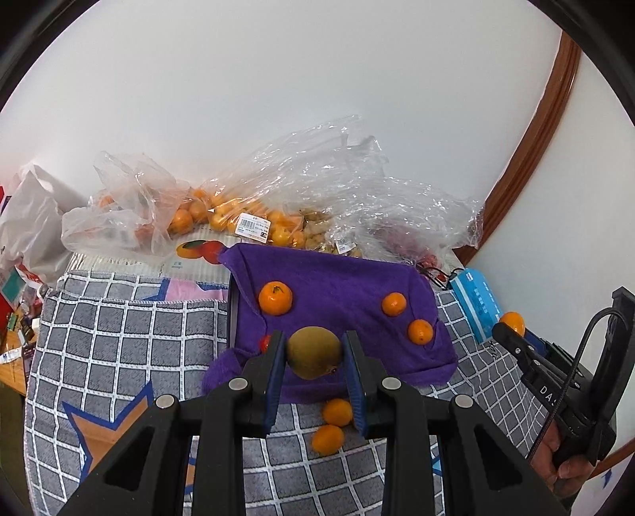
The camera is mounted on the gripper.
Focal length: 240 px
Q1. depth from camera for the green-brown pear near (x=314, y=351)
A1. 4.3 inches

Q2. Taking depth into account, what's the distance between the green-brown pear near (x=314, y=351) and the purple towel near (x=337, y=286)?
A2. 10.9 inches

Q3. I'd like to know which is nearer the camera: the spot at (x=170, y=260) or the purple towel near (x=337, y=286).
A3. the spot at (x=170, y=260)

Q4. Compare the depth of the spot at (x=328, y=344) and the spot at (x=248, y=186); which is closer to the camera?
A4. the spot at (x=328, y=344)

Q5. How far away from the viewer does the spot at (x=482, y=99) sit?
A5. 13.2 inches

